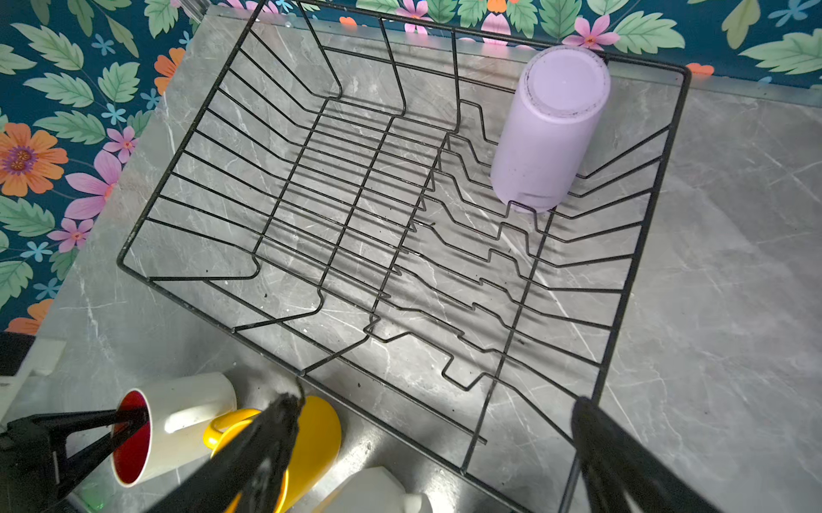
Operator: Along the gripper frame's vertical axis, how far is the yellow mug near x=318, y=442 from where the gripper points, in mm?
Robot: 199 down
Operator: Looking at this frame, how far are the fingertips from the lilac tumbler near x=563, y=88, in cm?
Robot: 20.7
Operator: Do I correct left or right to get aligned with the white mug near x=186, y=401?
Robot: left
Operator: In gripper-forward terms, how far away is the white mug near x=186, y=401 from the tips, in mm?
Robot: 139
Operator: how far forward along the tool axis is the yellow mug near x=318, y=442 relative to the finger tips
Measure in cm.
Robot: 11.0
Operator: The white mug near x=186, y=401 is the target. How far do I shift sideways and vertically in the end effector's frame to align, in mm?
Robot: 250 to the left, 180 down
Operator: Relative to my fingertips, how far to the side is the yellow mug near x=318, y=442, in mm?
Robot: 108 to the left
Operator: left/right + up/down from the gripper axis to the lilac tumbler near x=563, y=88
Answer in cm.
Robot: 9.4 to the right, 9.0 up
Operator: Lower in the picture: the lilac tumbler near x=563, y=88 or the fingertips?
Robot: the fingertips
